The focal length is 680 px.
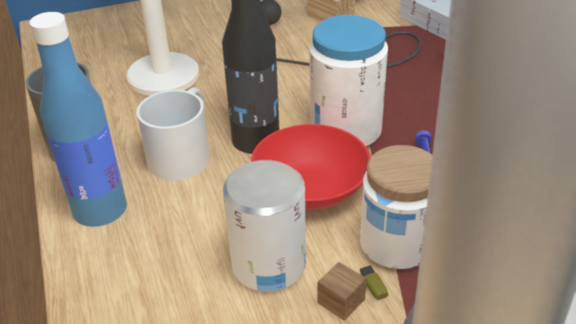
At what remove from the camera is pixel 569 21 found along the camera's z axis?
19.3cm

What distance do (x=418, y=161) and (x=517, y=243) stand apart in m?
0.390

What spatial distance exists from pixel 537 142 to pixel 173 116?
0.638 m

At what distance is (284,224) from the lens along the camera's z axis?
0.602m

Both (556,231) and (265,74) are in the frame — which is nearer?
(556,231)

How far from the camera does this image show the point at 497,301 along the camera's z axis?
0.271 m

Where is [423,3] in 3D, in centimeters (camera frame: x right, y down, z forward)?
(20.4, -23.9, 102.6)

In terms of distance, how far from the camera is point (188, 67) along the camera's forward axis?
3.124ft

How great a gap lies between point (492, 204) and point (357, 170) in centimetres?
52.3

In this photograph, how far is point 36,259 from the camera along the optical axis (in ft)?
5.470

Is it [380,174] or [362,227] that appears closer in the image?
[380,174]

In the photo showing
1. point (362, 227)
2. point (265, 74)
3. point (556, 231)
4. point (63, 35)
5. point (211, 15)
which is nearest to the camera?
point (556, 231)

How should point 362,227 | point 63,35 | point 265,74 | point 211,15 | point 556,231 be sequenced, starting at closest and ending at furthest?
point 556,231, point 63,35, point 362,227, point 265,74, point 211,15

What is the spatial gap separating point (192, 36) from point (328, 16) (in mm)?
212

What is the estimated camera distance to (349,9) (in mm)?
1058

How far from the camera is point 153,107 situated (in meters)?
0.798

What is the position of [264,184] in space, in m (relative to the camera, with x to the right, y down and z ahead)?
(-0.021, 0.021, 0.612)

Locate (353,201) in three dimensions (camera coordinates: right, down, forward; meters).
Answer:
(0.073, 0.044, 0.753)

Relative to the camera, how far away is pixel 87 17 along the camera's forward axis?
1.108 m

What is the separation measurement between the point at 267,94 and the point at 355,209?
6.48 inches

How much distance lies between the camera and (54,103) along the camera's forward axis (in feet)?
2.098
